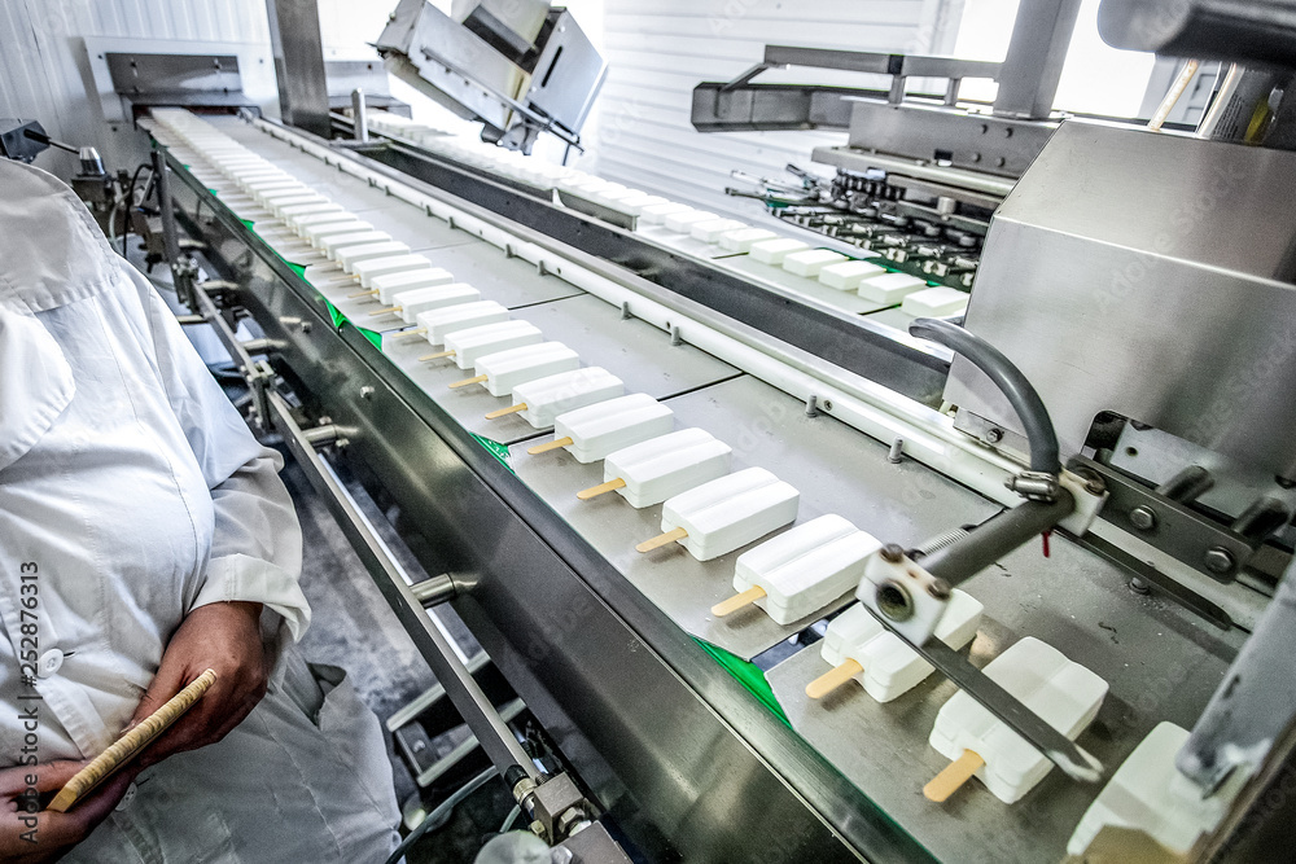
**Question:** So how far is the ice cream bar at pixel (1040, 696) from the metal rod at pixel (398, 583) in cm?
**Answer:** Roughly 66.2 centimeters

**Question:** Estimate the distance from the camera to the ice cream bar at pixel (1040, 696). In cm, please.
**Answer:** Roughly 59.0 centimeters

**Question:** What's the camera depth reading for the metal rod at pixel (398, 583) in cm?
**Answer:** Roughly 93.6 centimeters

**Question:** So how far away from us is the surface at (902, 613) in this picture in cm?
**Answer:** Roughly 52.9 centimeters

**Question:** Check if the surface at (1284, 245) is closer to camera than the surface at (1099, 185). Reply YES or NO.
**Answer:** YES

**Question:** Work out how far the surface at (1055, 501) is from the camera's viewpoint. In cm, please.
**Answer:** Roughly 60.5 centimeters

**Question:** distance from the surface at (902, 613) to the surface at (1284, 245) in cm?
**Answer:** Roughly 38.0 centimeters

